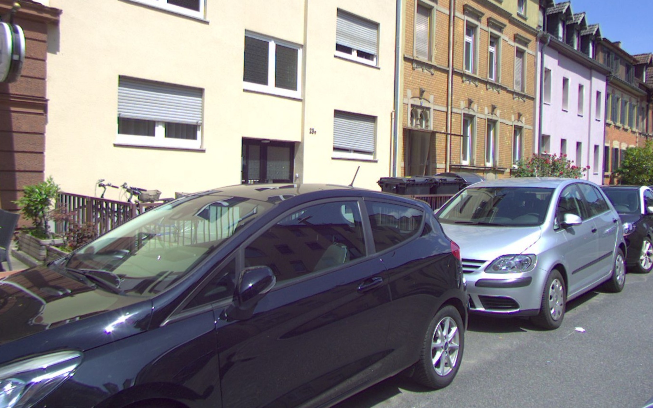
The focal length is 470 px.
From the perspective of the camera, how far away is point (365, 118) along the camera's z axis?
1422 cm

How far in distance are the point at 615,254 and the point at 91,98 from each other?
8651 mm

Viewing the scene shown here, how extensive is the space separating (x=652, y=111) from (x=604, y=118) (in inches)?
492

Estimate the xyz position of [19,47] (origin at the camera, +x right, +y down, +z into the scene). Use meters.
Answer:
(-4.34, -2.13, 6.17)

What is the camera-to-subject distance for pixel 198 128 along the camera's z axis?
33.4ft

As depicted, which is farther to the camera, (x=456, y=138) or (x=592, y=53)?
(x=592, y=53)

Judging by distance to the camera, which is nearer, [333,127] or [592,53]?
[333,127]

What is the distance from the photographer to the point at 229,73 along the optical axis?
34.3 ft

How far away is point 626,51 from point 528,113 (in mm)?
17475

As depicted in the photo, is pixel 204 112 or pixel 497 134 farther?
pixel 497 134

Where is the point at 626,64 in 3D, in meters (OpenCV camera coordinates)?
(20.63, -9.39, 35.07)

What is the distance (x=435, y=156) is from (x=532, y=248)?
12126 millimetres

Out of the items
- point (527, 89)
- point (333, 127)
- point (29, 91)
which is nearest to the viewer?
point (29, 91)

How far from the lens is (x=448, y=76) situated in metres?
17.4

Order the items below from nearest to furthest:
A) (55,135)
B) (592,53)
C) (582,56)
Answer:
(55,135)
(582,56)
(592,53)

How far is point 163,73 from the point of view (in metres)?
9.31

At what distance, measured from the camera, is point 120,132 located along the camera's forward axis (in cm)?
905

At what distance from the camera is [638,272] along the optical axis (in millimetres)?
8586

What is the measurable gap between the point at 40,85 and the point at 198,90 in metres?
3.31

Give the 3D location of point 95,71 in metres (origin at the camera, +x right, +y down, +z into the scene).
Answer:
(-4.29, -2.36, 8.28)

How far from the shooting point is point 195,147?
32.7 ft

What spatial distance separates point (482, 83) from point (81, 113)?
15.3m

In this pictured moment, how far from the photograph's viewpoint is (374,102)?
14.3 m
